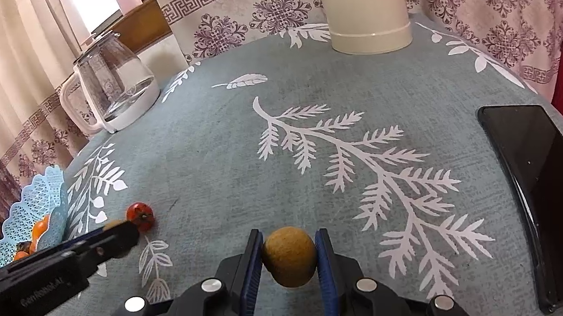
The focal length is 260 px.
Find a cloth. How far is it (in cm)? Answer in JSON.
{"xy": [271, 134], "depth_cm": 23.3}
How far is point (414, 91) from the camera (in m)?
0.217
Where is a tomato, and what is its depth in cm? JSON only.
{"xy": [139, 213], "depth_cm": 19.6}
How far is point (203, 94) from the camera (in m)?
0.368
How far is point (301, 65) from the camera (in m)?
0.329
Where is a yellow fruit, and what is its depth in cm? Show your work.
Position in the image: (290, 252)
Edges: (269, 272), (312, 240)
Apparent size = √((312 − 269)² + (272 − 240)²) = 54 px
Real size ≈ 2.4 cm
Depth = focal length × real size ÷ apparent size = 260 × 2.4 ÷ 54 = 11.6 cm
